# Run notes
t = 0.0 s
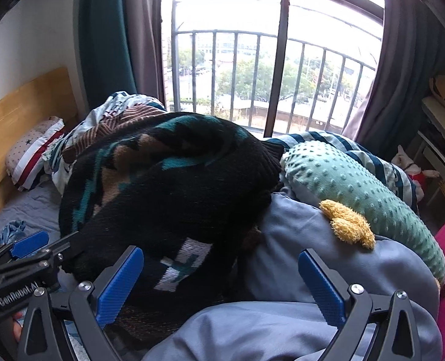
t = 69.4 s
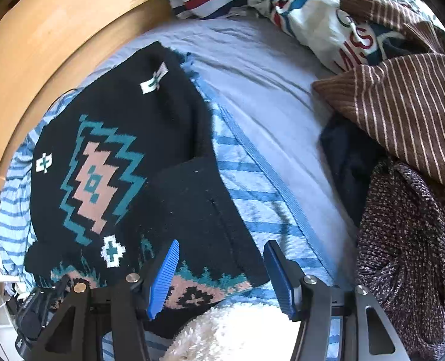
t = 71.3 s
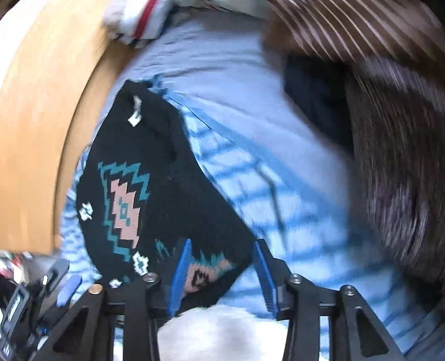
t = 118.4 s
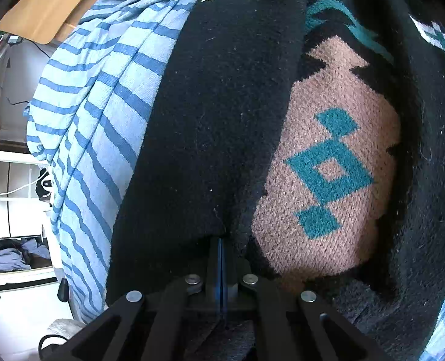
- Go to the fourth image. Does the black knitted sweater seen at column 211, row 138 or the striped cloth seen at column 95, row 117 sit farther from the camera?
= striped cloth
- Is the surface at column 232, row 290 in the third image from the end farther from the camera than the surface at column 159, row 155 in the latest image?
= yes
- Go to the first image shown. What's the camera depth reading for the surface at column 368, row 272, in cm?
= 14.9
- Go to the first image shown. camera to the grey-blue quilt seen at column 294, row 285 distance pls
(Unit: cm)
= 18.4
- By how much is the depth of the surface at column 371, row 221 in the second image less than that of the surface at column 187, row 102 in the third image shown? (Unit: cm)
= 11.3
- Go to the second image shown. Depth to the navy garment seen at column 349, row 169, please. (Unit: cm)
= 19.7
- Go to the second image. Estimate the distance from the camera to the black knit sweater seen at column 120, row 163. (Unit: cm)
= 26.6
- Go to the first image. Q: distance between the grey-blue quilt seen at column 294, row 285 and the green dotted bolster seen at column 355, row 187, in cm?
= 15.9
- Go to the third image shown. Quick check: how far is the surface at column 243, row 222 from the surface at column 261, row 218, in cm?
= 2.0
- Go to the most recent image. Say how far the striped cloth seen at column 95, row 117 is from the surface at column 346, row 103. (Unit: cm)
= 21.7
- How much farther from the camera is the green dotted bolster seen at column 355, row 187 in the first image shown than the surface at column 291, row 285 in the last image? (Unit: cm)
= 12.1
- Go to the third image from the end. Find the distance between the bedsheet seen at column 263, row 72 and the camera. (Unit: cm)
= 28.0
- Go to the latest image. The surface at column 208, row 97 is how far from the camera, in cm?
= 10.2
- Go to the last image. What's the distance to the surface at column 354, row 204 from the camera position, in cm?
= 8.6
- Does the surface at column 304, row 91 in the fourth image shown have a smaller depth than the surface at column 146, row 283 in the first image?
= yes
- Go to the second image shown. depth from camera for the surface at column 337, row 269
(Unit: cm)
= 17.7
